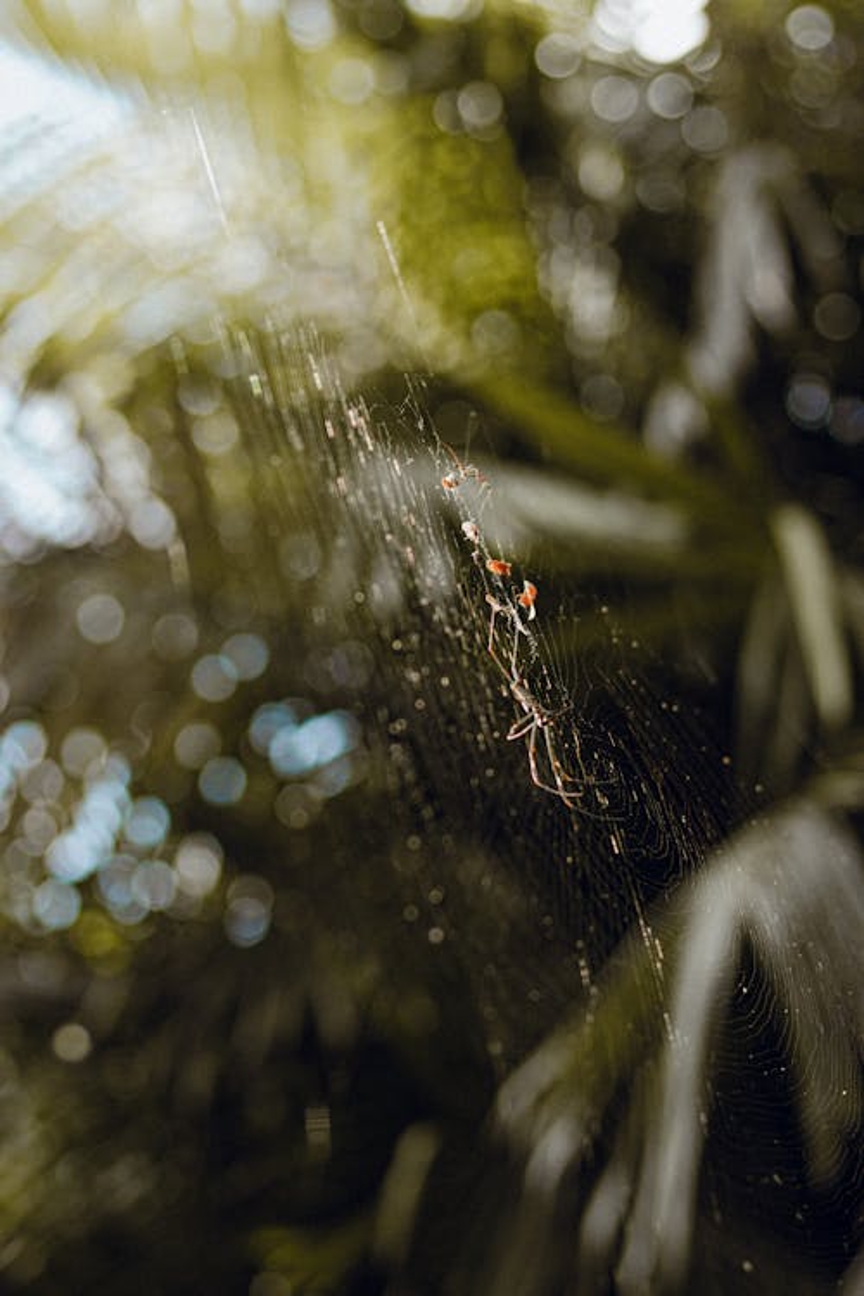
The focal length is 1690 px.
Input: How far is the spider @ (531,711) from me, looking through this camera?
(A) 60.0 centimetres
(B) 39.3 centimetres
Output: A
